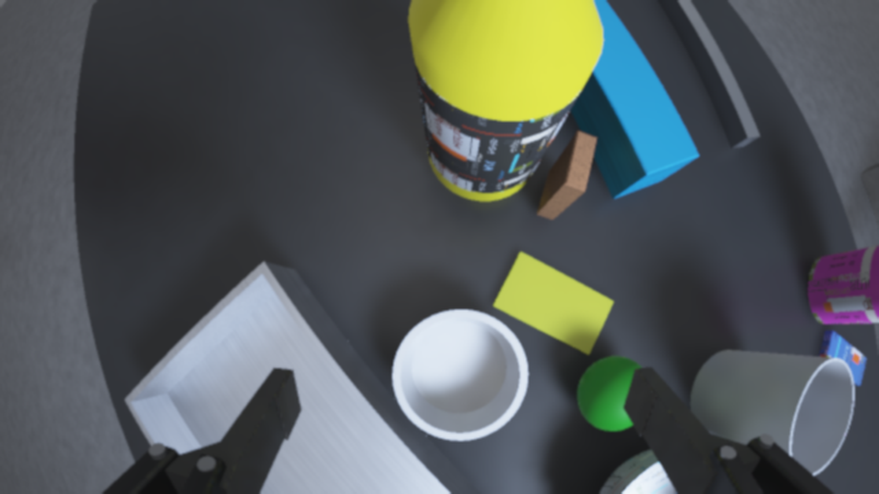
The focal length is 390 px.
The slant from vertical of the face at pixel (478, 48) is 30°.
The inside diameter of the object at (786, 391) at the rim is 2.2 in.
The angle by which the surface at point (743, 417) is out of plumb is 1°.
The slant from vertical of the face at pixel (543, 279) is 90°.
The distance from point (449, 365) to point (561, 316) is 2.6 in.
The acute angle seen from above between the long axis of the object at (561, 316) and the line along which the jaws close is 27°.
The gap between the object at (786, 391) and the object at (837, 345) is 3.2 in.
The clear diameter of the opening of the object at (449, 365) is 2.2 in.
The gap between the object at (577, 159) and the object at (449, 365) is 2.5 in.
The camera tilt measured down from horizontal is 81°.
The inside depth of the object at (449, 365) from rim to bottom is 1.0 in.
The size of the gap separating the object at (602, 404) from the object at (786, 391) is 1.8 in.
